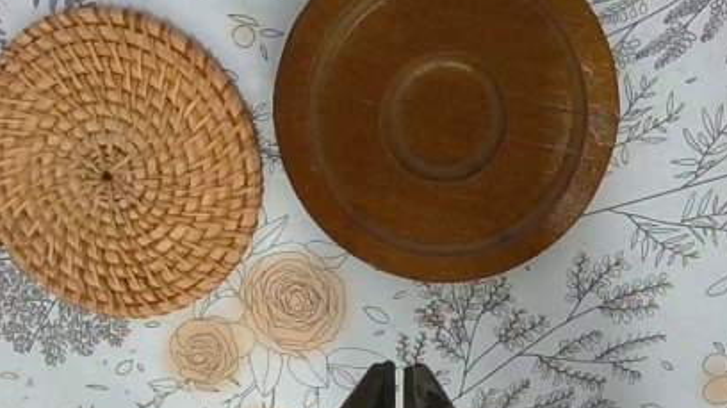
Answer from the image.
### Check the distance from my fingertips to the dark brown coaster @ column 444, row 102.
10.9 cm

### Is the separation between the woven coaster @ column 116, row 164 and the tool tip below 30 cm?
yes

